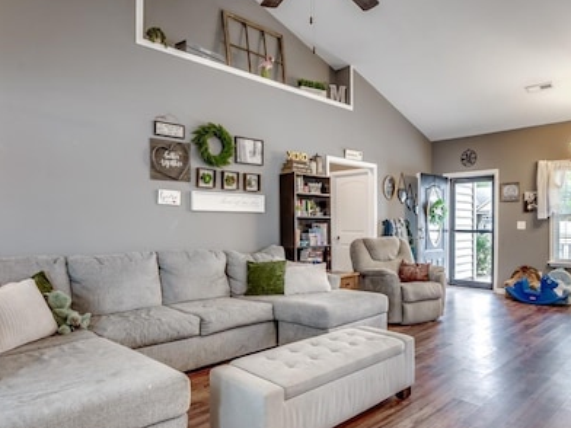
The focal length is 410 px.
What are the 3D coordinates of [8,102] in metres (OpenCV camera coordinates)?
(-2.09, -0.85, 3.48)

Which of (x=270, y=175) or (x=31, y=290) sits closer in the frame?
(x=31, y=290)

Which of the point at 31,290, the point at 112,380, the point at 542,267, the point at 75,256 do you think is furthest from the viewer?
the point at 542,267

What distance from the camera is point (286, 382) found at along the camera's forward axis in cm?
197

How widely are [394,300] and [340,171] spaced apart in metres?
2.62

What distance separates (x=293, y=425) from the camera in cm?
196

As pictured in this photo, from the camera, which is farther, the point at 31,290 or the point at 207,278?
the point at 207,278

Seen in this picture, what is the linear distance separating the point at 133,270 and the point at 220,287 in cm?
83

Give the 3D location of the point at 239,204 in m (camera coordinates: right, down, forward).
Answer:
(-0.48, -0.10, 4.73)

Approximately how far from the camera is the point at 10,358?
7.55 feet

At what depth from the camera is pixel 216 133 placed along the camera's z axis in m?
4.48

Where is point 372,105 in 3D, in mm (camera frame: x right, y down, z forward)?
(1388, -1692, 6276)

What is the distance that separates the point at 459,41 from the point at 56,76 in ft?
13.6

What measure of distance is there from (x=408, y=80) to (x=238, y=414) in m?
5.24

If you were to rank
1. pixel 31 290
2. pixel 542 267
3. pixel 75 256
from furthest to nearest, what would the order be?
pixel 542 267
pixel 75 256
pixel 31 290

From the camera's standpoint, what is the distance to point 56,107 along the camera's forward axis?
3.66 meters

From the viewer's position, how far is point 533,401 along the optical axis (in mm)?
2463

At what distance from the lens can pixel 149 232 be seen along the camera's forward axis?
4.12 m

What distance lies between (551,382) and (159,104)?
417 centimetres

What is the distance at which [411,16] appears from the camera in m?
4.51

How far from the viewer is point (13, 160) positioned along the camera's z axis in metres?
3.48

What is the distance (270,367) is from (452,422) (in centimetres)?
114
